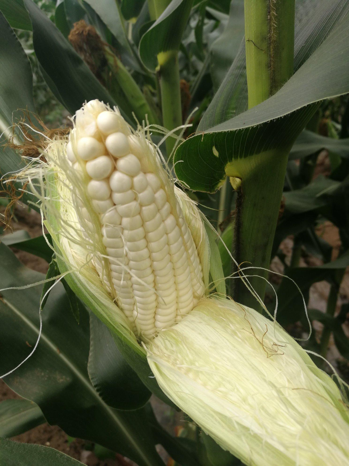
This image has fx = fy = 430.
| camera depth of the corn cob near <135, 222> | 20.5 cm |
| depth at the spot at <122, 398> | 30.6 cm |
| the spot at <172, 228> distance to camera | 22.1 cm |
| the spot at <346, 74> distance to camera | 17.6 cm |
